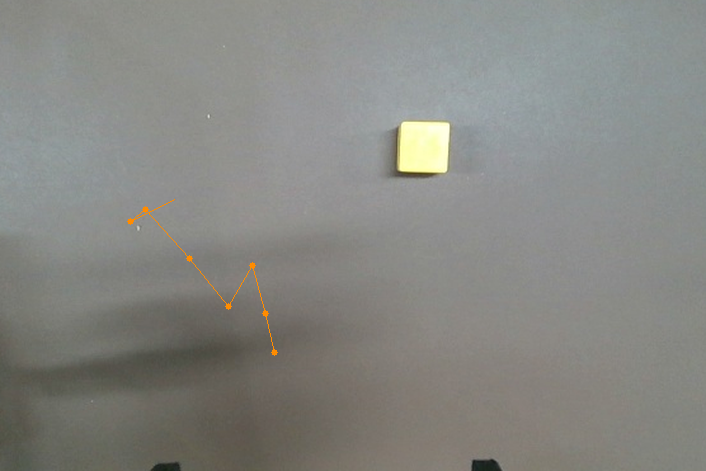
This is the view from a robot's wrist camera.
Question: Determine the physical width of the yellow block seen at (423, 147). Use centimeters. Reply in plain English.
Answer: roughly 5.6 cm

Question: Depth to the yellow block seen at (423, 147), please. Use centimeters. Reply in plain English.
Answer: Around 51.3 cm.

